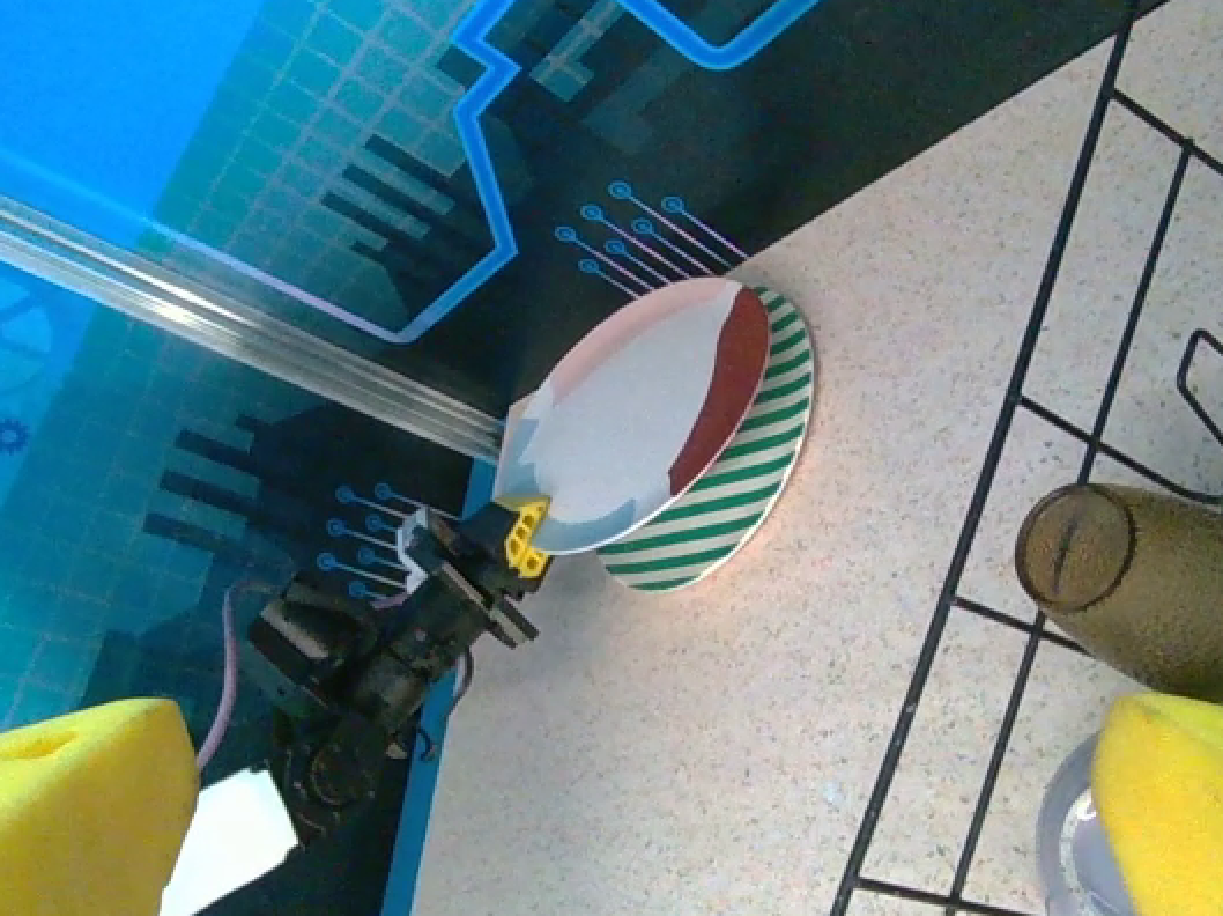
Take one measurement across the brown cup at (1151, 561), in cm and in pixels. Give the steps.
Real size ≈ 6.6 cm
Opposite edges: (1124, 672), (1167, 499)
Size in pixels = √((1167 − 1124)² + (672 − 499)²) = 178 px
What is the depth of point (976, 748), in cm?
43.1
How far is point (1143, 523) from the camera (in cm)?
31.0
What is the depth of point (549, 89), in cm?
63.2
